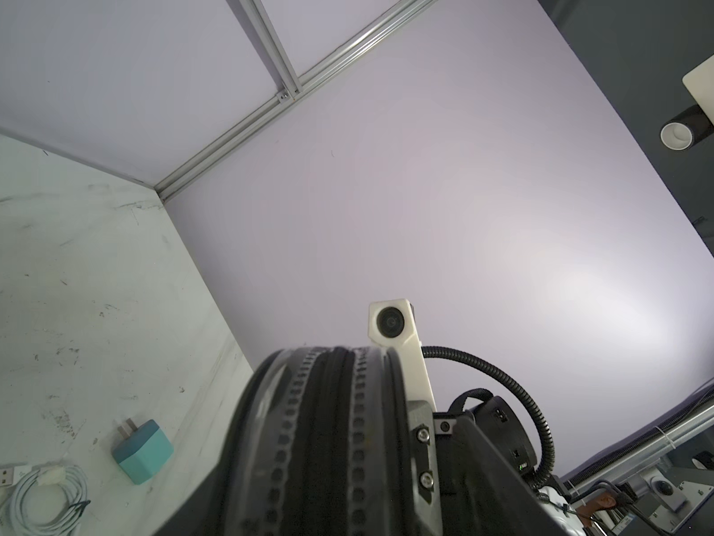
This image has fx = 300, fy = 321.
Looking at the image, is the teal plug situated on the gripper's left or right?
left

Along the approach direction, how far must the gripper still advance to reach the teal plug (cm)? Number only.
14.3

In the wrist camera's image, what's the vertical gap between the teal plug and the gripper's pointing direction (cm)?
down 23.0

